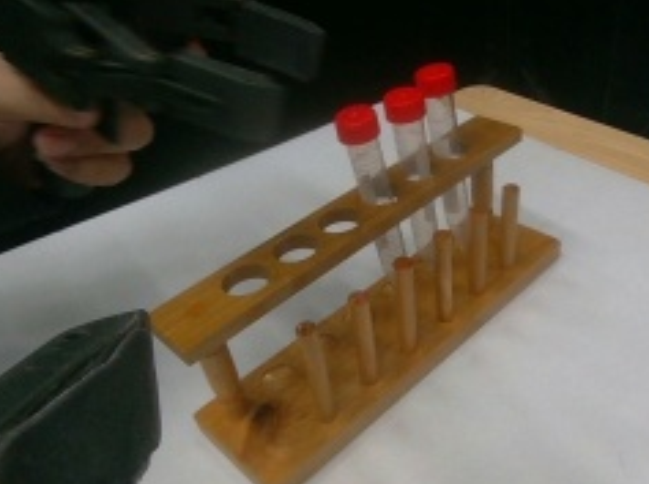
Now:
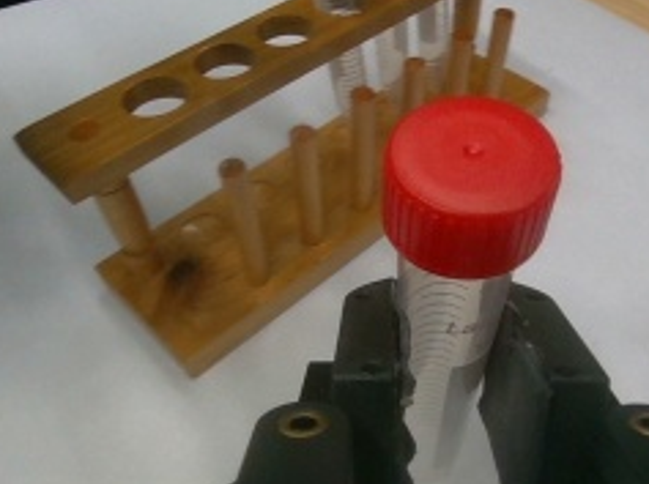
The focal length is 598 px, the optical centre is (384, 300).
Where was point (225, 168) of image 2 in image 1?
[300, 329]
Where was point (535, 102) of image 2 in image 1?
[548, 250]
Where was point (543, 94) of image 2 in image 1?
[555, 243]
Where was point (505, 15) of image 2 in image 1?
[512, 188]
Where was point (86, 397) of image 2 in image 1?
out of view
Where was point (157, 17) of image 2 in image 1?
[231, 208]
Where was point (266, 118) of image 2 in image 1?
[329, 287]
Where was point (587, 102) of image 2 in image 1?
[594, 245]
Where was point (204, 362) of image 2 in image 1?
out of view
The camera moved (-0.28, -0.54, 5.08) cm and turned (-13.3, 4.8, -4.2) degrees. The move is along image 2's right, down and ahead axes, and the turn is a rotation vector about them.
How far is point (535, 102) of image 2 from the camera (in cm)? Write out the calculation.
Same point in image 1: (548, 250)
Lens distortion: small
Corrected for the turn = (548, 250) rotated by (13.3, -4.8, 4.2) degrees = (510, 118)
Disparity in x = 510 - 535 = -25 px
Pixels from centre = 510 - 384 = 126 px
Depth = (focal length * move right - pixels from centre * move ahead) / disparity = (598 * (-0.28) - 126 * 5.08) / (-25) = (-167.44 - 640.08) / (-25) = -807.52 / (-25) = 32.3 cm
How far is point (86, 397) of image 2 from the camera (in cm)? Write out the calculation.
Same point in image 1: out of view, so can't triangulate
Depth ≈ 23.0 cm
